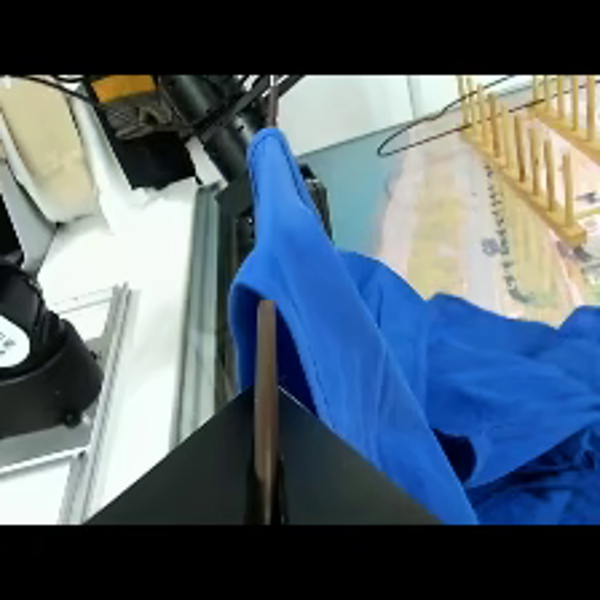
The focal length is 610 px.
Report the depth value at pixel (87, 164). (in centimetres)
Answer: 109.3
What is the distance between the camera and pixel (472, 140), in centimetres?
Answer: 97.6
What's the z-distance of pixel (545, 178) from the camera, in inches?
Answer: 32.5
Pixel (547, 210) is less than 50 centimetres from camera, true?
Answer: no
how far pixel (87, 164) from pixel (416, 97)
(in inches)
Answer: 23.9
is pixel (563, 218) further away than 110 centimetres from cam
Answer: no
